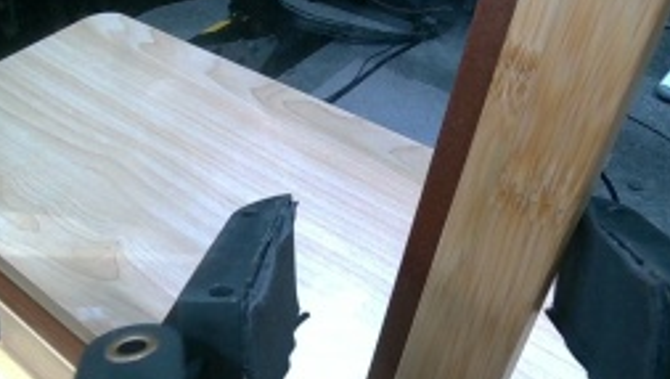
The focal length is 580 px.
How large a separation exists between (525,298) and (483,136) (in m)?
0.025

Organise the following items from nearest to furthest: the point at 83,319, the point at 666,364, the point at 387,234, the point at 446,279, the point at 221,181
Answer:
the point at 666,364, the point at 446,279, the point at 83,319, the point at 387,234, the point at 221,181

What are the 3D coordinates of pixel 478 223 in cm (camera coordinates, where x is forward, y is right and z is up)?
(9.0, 2.3, -0.5)

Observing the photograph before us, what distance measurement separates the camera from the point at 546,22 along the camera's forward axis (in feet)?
0.234

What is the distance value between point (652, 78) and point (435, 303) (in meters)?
1.628

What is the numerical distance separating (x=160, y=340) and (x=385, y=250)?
0.258 meters

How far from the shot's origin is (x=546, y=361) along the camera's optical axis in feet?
0.877

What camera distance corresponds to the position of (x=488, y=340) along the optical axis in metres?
0.090

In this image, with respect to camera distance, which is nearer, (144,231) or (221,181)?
(144,231)

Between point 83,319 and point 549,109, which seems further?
point 83,319

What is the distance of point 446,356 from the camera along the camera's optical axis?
99mm

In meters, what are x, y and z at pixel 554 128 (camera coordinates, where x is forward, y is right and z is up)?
(0.080, 0.031, 0.009)

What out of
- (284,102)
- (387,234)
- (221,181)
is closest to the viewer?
(387,234)

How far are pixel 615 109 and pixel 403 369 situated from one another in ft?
0.203

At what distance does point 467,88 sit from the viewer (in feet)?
0.280

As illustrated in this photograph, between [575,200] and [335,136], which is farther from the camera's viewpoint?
[335,136]

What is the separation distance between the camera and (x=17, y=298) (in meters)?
0.206

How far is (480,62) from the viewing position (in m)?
0.083

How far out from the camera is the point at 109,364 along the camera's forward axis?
2.54 inches

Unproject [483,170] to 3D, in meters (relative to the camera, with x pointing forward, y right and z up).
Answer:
(0.087, 0.023, 0.003)

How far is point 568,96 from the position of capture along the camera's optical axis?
3.00 inches
